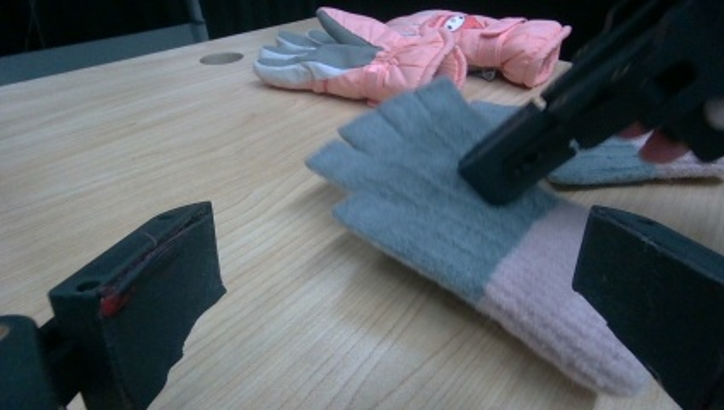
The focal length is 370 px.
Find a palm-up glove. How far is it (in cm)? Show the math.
Position in the image: (496, 251)
Edges: (358, 118), (643, 384)
Apparent size = √((643 - 358)² + (384 - 118)²) = 390 px
Actual size ≈ 16.0 cm
Depth = focal length · actual size / apparent size = 370 · 16.0 / 390 = 15.2 cm
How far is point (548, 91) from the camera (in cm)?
16.1
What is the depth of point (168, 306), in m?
0.072
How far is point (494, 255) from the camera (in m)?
0.150
